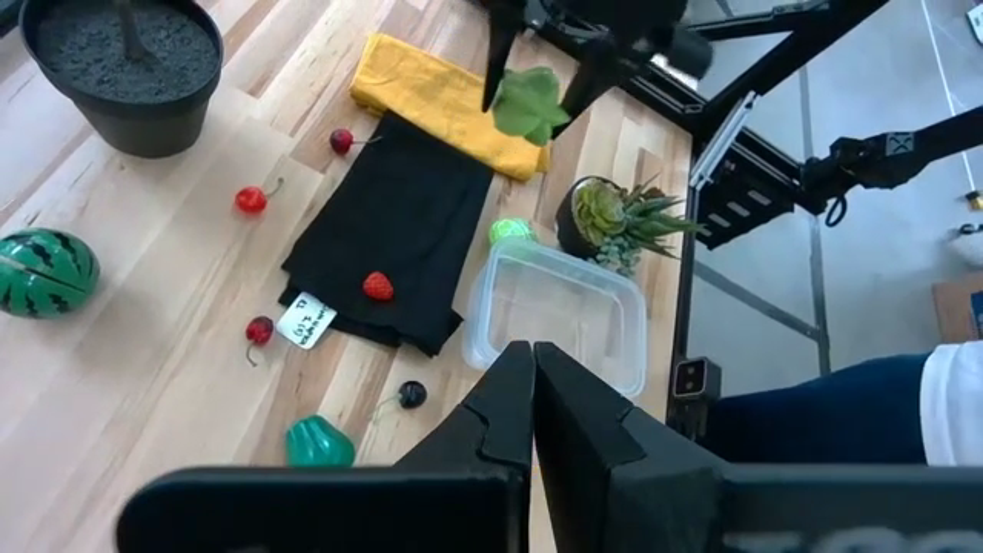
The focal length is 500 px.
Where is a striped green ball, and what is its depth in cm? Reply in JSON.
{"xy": [49, 263], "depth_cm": 32.7}
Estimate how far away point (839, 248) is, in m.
2.517
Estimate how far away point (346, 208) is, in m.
0.488
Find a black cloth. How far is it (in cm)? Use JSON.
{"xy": [393, 225], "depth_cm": 50.2}
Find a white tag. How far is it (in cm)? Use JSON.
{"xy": [301, 324], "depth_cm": 43.4}
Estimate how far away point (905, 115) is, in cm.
317.6
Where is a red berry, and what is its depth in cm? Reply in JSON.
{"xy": [377, 286], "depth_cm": 45.8}
